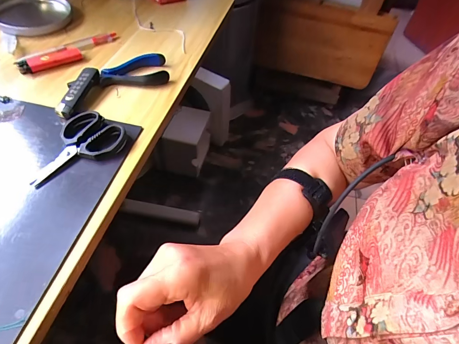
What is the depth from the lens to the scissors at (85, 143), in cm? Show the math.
Opposite edges: (29, 183), (127, 141)
Actual size across the line of sight ≈ 11.0 cm
Size in pixels = √((127 - 29)² + (183 - 141)²) = 107 px
Focal length ≈ 290 px
Depth = focal length × actual size / size in pixels = 290 × 11.0 / 107 = 29.8 cm
